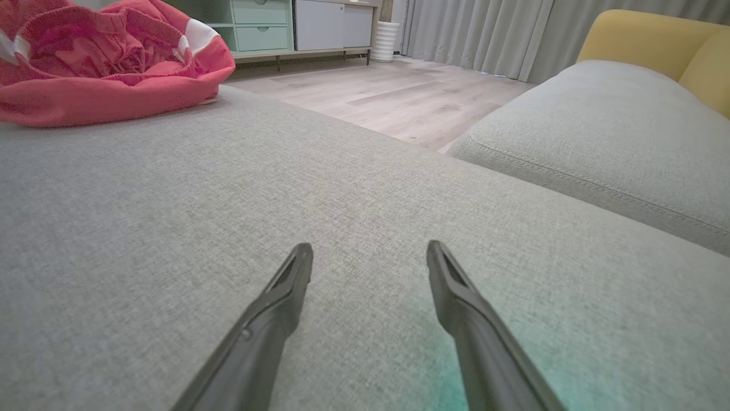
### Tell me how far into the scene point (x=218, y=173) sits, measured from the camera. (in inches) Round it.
approximately 7 in

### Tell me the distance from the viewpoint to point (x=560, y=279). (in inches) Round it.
approximately 5 in

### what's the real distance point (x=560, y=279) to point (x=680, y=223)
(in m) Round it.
approximately 0.32 m

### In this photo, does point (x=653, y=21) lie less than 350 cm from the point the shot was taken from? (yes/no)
yes

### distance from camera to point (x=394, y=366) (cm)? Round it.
approximately 9 cm

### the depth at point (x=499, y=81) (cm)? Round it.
approximately 270 cm

